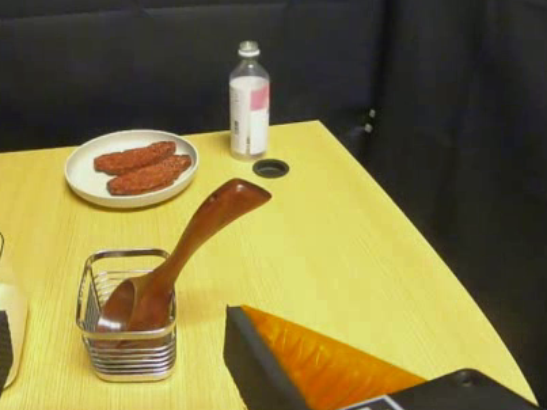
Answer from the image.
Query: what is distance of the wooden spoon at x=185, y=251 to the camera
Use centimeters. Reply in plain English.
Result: The distance from the camera to the wooden spoon at x=185, y=251 is 30.7 cm.
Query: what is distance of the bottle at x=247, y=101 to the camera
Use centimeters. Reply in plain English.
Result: The distance from the camera to the bottle at x=247, y=101 is 62.3 cm.
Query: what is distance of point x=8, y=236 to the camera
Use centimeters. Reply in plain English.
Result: The distance from the camera to point x=8, y=236 is 48.9 cm.
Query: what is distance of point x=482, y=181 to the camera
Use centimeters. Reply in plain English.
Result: The distance from the camera to point x=482, y=181 is 86.4 cm.
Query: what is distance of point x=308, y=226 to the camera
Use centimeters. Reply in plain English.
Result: The distance from the camera to point x=308, y=226 is 55.0 cm.
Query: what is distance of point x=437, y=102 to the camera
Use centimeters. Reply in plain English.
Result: The distance from the camera to point x=437, y=102 is 90.2 cm.
